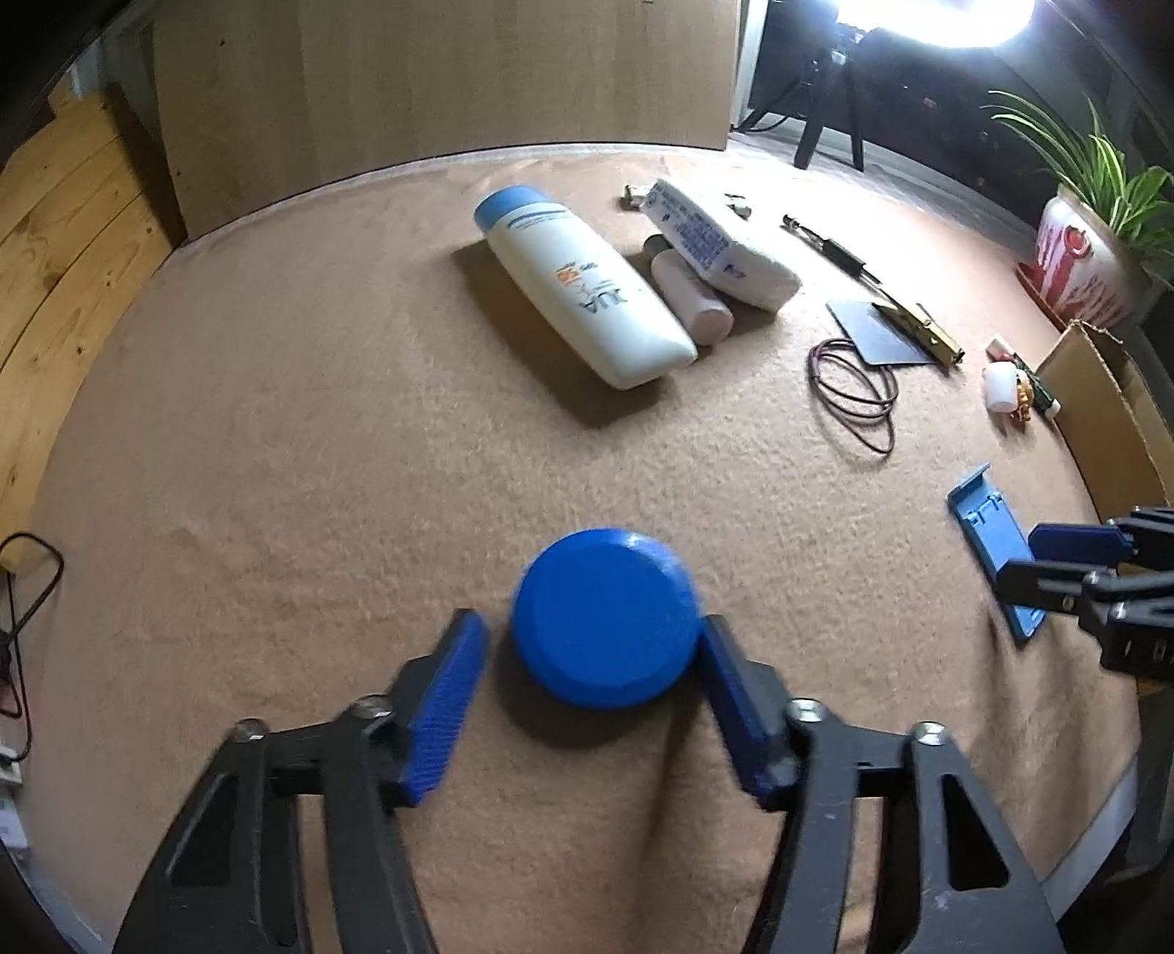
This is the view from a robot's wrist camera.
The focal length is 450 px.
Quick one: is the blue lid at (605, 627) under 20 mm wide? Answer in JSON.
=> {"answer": false}
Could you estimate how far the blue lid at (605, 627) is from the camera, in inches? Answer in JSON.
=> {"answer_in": 4.4}
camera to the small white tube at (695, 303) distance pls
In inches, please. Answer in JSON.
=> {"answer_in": 6.6}
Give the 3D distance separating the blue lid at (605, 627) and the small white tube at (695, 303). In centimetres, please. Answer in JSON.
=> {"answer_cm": 13.1}
